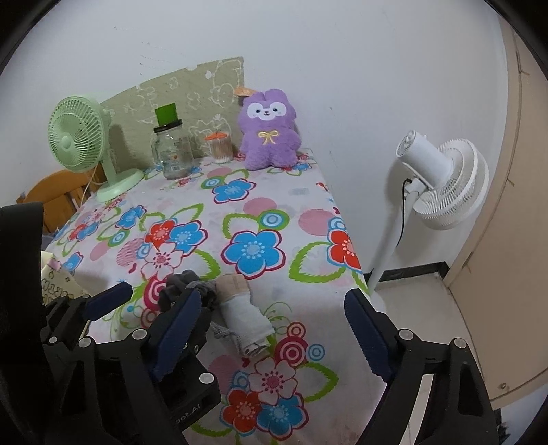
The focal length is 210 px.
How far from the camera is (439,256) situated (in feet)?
2.950

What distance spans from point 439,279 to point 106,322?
1438 millimetres

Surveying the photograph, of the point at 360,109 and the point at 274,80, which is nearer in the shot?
the point at 274,80

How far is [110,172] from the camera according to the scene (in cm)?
46.0

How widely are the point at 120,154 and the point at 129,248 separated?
48.4 centimetres

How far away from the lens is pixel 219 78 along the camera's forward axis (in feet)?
1.412

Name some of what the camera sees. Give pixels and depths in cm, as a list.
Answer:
- white standing fan (442, 181): 40.1 cm

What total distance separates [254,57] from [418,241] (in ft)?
3.233

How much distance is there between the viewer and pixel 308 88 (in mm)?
454

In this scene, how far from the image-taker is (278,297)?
0.681 feet

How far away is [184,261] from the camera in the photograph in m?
0.255

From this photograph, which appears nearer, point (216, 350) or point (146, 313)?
point (216, 350)

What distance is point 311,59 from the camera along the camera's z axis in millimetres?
398

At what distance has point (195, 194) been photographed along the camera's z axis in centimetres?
39.3

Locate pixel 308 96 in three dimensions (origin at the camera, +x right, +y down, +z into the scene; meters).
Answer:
(0.097, -0.368, 0.468)

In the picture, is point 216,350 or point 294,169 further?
point 294,169

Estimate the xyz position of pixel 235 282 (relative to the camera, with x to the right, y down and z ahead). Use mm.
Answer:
(-37, 49, 207)

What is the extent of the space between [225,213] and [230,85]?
0.379 m
